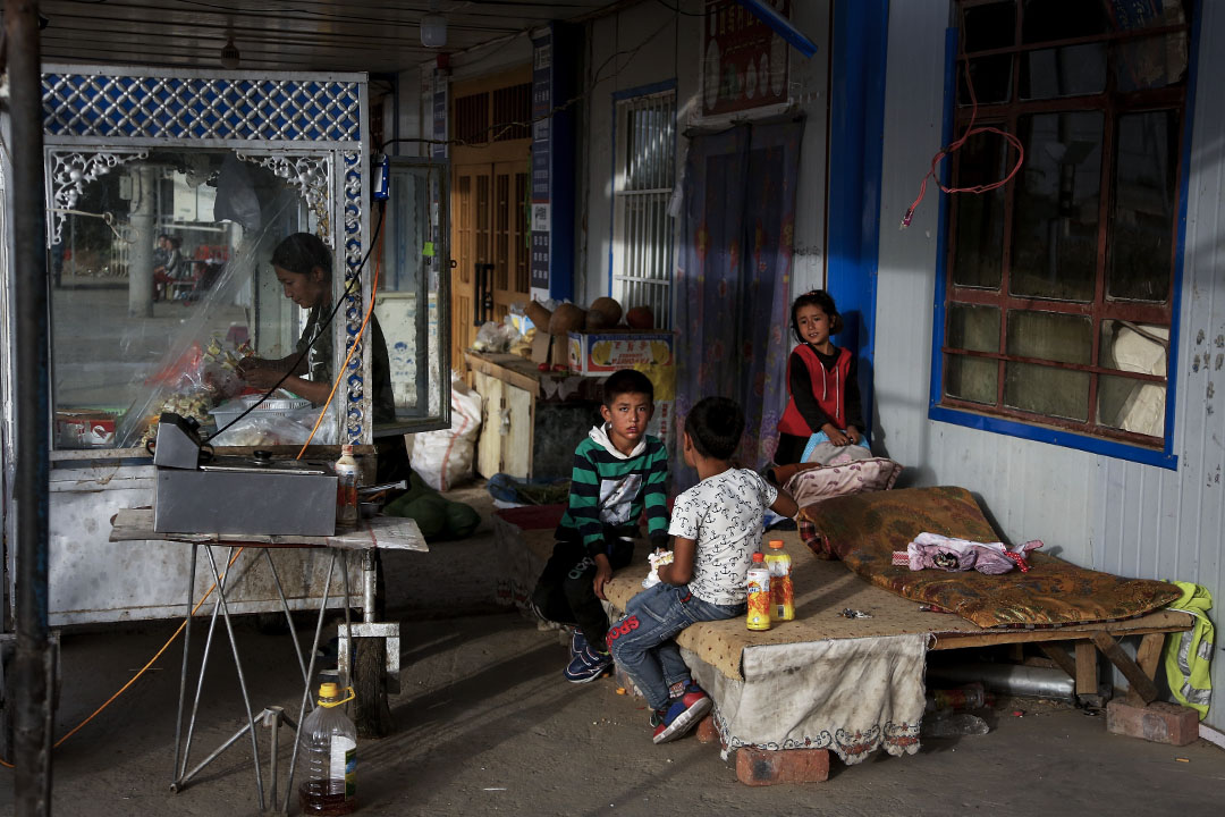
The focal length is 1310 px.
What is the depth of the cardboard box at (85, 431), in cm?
486.7
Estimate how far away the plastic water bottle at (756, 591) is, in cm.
451.6
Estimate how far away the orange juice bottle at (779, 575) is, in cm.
468.4
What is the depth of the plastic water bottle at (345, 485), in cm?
449.2
